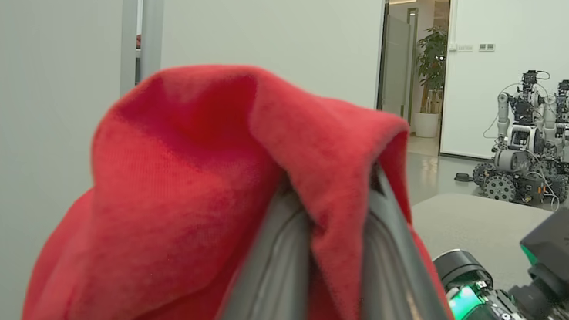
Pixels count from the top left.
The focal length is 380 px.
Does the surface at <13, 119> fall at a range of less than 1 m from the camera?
Yep
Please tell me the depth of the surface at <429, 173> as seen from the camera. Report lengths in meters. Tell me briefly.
Looks like 3.56 m.
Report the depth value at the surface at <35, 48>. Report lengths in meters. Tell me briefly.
Around 0.63 m.
